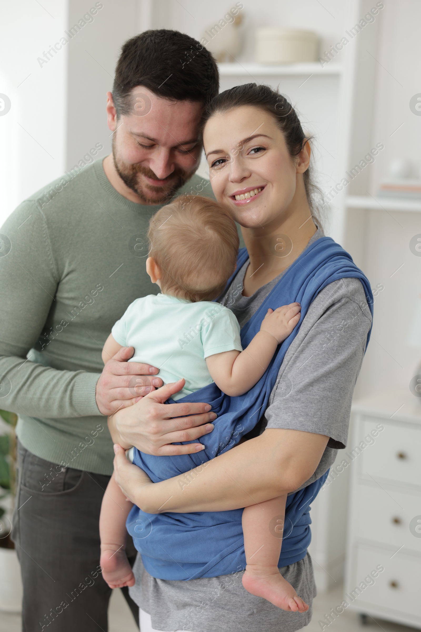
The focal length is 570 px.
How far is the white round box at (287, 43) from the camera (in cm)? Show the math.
Edges: (256, 45), (318, 45)
Actual size ≈ 28.7 cm
Size in the image = 318 - 256 = 62 px
Depth = focal length * actual size / size in the image = 570 * 28.7 / 62 = 263.9 cm
